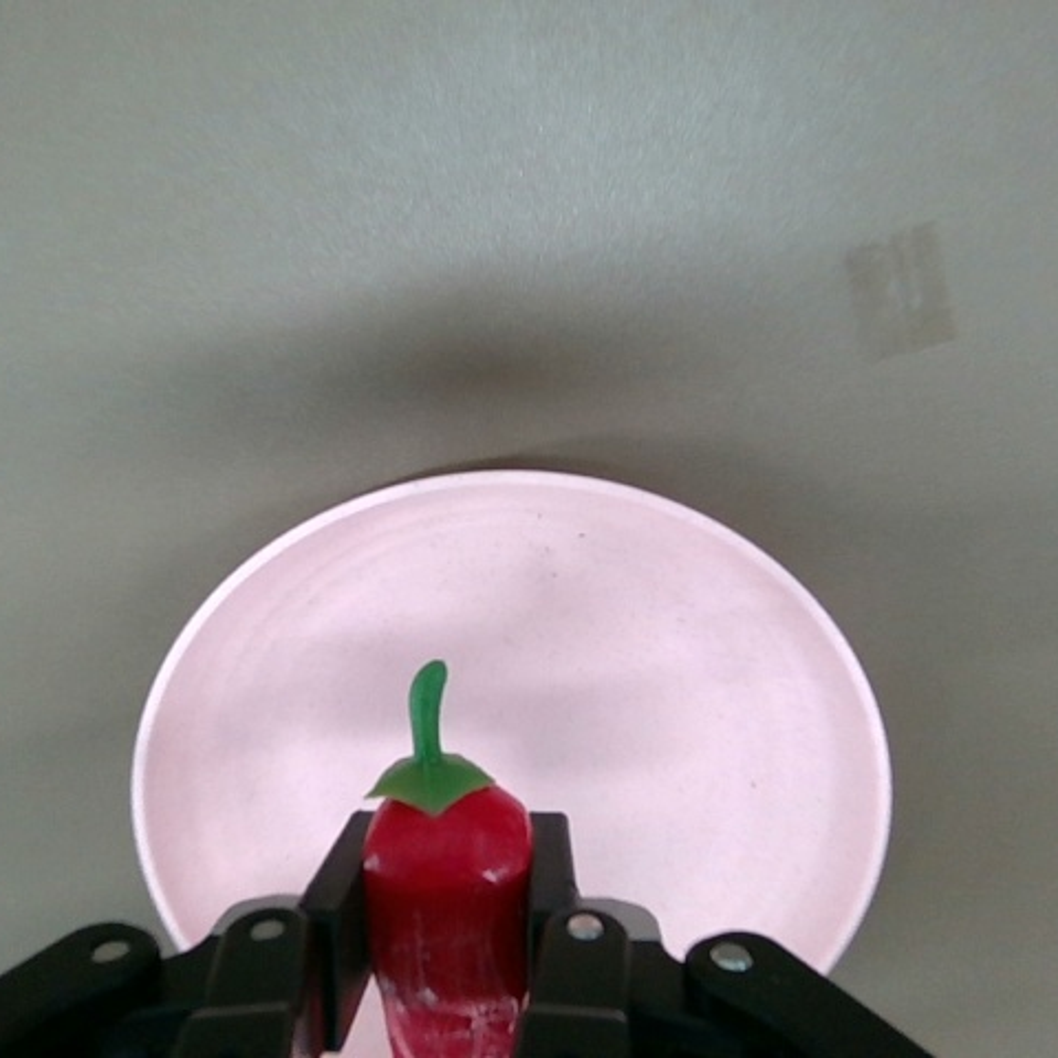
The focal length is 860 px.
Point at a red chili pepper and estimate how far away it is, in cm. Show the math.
Pixel: (448, 847)
Edge pixels: (364, 859), (530, 859)
Size in pixels = 530 - 364 = 166 px
Physical size ≈ 2.7 cm
Depth = focal length * physical size / size in pixels = 860 * 2.7 / 166 = 14.0 cm
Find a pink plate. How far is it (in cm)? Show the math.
Pixel: (655, 684)
Edge pixels: (149, 702), (880, 727)
Size in pixels = sqrt((880 - 149)^2 + (727 - 702)^2) = 731 px
Physical size ≈ 18.1 cm
Depth = focal length * physical size / size in pixels = 860 * 18.1 / 731 = 21.3 cm
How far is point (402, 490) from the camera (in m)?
0.196
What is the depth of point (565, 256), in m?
0.205
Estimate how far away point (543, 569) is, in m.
0.220
